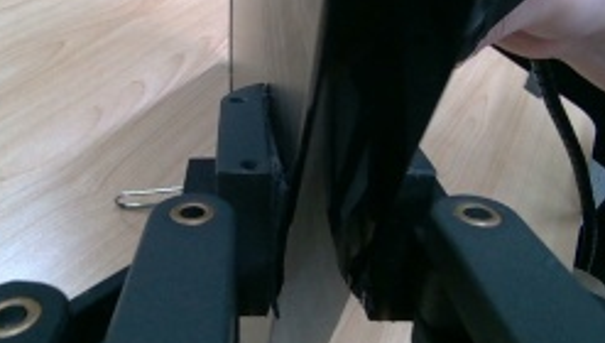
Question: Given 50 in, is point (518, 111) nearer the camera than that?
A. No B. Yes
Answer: B

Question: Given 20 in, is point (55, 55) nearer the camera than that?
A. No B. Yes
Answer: B

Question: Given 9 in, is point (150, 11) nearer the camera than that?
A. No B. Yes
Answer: A

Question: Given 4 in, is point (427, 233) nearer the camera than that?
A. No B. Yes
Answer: B

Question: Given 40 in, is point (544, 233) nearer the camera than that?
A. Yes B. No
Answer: A

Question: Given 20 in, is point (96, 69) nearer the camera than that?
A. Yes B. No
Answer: A

